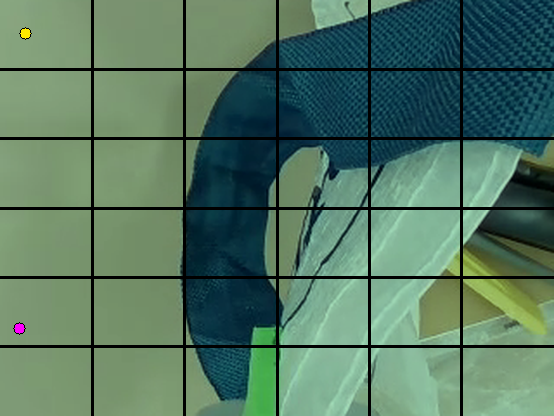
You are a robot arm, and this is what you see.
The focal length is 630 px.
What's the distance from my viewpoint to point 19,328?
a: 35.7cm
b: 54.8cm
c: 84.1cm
a

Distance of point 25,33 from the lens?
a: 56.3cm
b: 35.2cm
b

